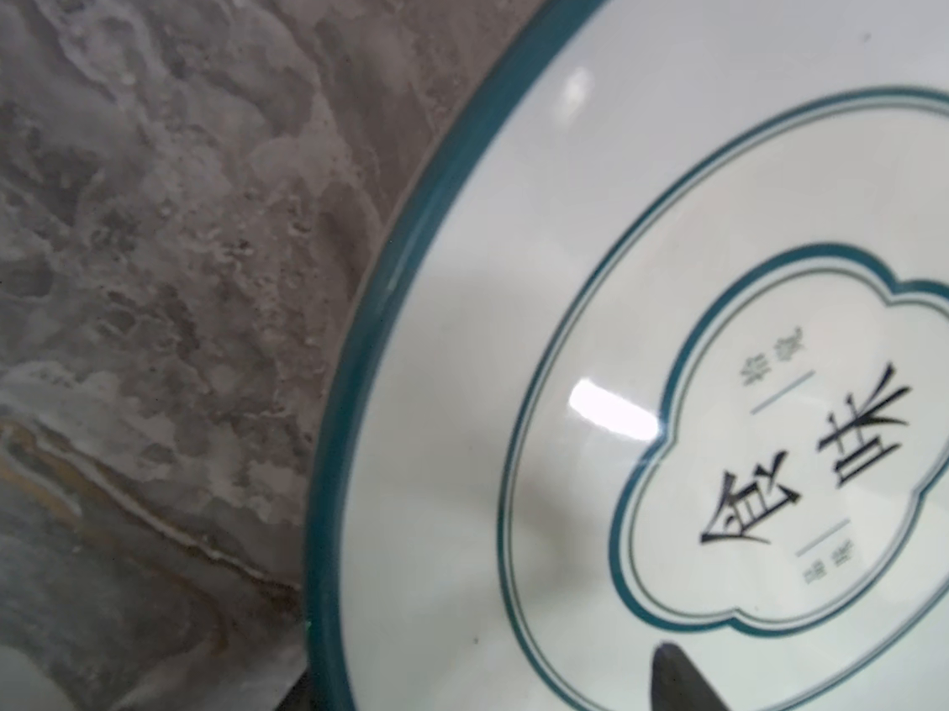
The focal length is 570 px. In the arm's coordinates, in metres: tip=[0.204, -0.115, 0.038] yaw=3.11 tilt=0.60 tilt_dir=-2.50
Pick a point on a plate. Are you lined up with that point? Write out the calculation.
Plate: pixel (876, 176)
Where the gripper would land, going straight down: (480, 646)
Offset right in the picture ≈ 0.063 m
Offset up in the picture ≈ 0.078 m
Picture right, in the arm's axes = (cos(yaw), sin(yaw)) = (cos(3.11), sin(3.11)) = (-1.000, 0.032)
Picture up, in the arm's axes = (-sin(yaw), cos(yaw)) = (-0.032, -1.000)
Move = offset right × picture right + offset up × picture up = 0.063 × (-1.000, 0.032) + 0.078 × (-0.032, -1.000) = (-0.065, -0.076) m
Target = tip + move = (0.204, -0.115) + (-0.065, -0.076) = (0.139, -0.191) m
Length of the move = √((-0.065)² + (-0.076)²) = 0.100 m
Lined up (within 0.02 m)? 0.100 ≥ 0.02, so no
